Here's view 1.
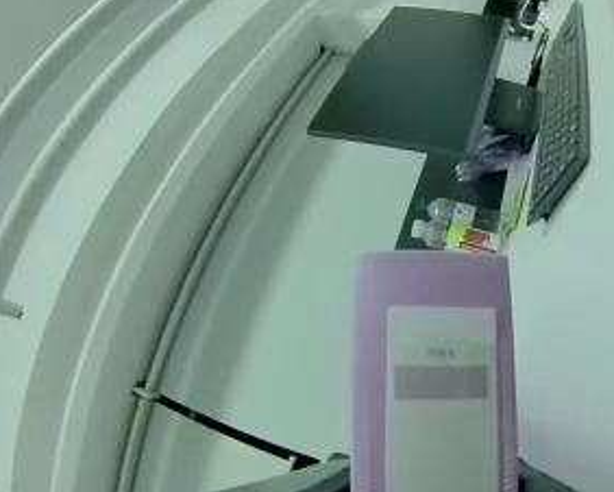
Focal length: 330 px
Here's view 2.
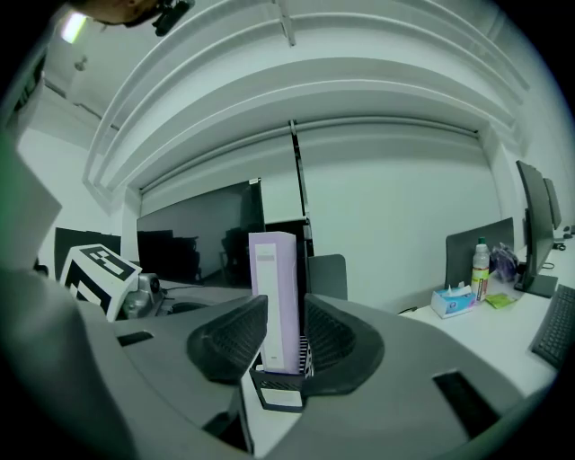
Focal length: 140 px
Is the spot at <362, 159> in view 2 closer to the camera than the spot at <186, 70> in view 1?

yes

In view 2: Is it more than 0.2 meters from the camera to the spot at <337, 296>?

yes

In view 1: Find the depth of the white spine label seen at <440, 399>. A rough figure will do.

0.07 meters

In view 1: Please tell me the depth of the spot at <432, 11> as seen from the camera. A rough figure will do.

0.76 meters

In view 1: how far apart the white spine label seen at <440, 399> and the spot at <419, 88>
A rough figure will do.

0.67 meters

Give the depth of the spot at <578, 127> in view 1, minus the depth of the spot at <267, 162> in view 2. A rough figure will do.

-0.53 meters

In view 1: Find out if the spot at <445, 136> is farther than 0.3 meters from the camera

yes

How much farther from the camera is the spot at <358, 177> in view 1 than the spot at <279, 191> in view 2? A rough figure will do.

0.51 meters

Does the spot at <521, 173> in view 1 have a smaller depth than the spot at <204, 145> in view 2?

yes

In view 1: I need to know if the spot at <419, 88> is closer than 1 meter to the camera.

yes

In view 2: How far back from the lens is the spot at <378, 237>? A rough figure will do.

0.61 meters

